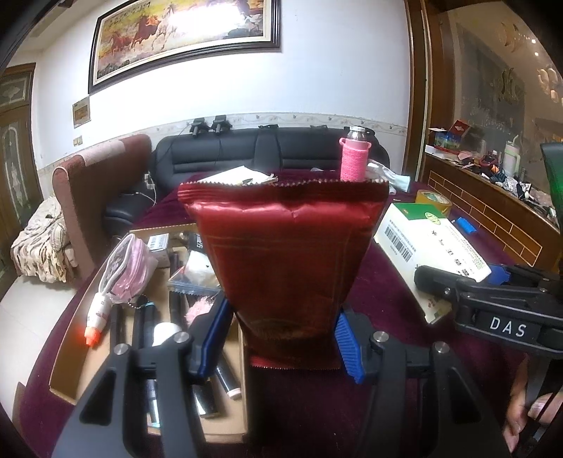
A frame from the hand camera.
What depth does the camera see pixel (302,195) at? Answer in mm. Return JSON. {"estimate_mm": 71}
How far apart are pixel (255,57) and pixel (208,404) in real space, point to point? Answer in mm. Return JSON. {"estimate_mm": 1951}
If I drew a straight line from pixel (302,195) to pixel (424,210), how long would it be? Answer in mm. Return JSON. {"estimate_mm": 165}
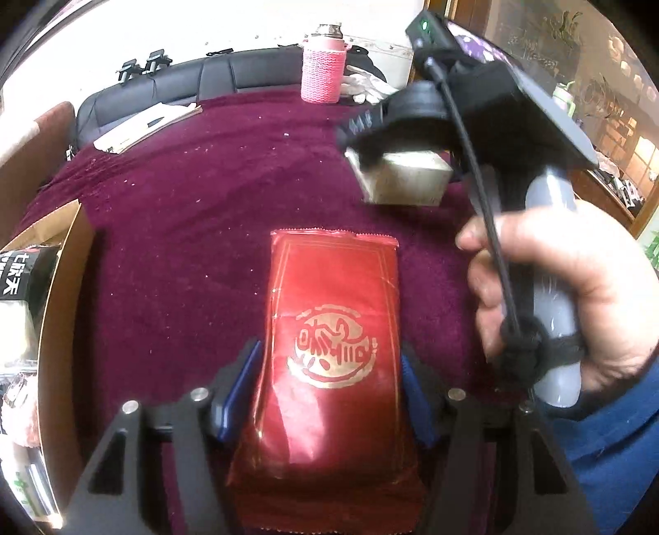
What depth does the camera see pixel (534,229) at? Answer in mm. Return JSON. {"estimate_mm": 72}
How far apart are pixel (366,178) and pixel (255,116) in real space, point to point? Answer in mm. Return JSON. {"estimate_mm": 271}
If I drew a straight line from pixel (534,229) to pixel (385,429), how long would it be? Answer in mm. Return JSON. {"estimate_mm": 97}
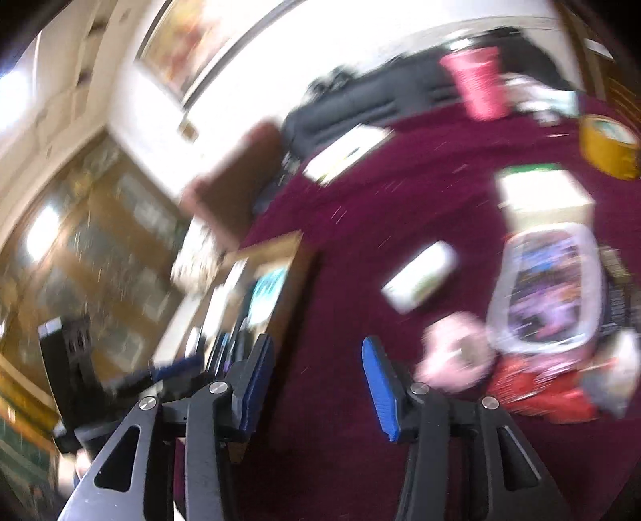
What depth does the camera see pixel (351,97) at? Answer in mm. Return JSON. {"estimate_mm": 1138}
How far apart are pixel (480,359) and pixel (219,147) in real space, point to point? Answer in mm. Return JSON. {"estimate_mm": 2604}
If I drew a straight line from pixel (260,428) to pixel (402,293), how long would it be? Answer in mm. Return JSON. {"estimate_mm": 200}
